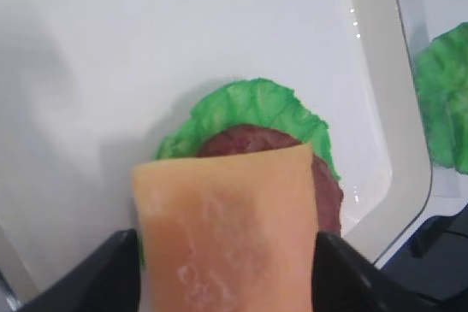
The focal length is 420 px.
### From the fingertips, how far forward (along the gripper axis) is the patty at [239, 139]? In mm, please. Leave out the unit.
51

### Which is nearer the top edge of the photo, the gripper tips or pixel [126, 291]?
The gripper tips.

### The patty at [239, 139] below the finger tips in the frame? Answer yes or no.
No.

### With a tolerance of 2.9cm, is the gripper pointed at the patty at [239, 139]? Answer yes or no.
Yes.

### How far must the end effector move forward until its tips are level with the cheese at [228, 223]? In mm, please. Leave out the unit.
23

